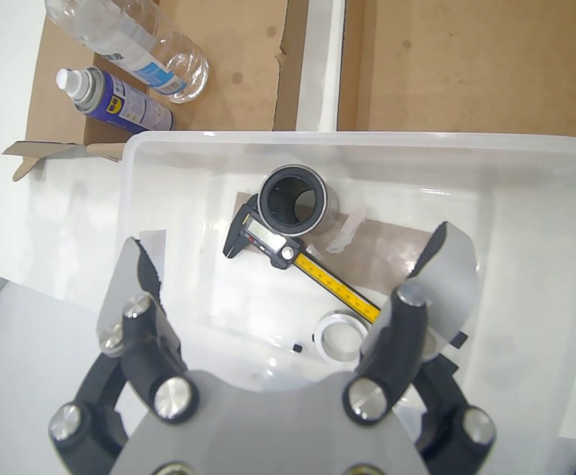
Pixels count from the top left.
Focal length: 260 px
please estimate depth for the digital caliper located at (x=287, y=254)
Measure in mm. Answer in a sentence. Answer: The digital caliper located at (x=287, y=254) appears at a camera distance of 238 mm.
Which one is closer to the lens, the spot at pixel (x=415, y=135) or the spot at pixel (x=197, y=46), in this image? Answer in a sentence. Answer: Between the spot at pixel (x=415, y=135) and the spot at pixel (x=197, y=46), the one that comes first in depth is the spot at pixel (x=415, y=135).
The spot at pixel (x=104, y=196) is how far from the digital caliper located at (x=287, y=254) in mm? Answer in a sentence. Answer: The digital caliper located at (x=287, y=254) and the spot at pixel (x=104, y=196) sit about 277 mm from each other.
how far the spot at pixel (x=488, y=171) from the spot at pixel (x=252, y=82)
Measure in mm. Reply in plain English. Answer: Straight-line distance, the spot at pixel (x=488, y=171) to the spot at pixel (x=252, y=82): 226 mm.
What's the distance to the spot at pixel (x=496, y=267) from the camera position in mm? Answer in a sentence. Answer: The spot at pixel (x=496, y=267) sits 205 mm from the camera.
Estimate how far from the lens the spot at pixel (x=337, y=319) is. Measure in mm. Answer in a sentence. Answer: The spot at pixel (x=337, y=319) appears at a camera distance of 228 mm.
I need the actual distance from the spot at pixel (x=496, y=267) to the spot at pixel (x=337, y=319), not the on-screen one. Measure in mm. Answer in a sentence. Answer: Taking depth into account, the spot at pixel (x=496, y=267) and the spot at pixel (x=337, y=319) are 134 mm apart.
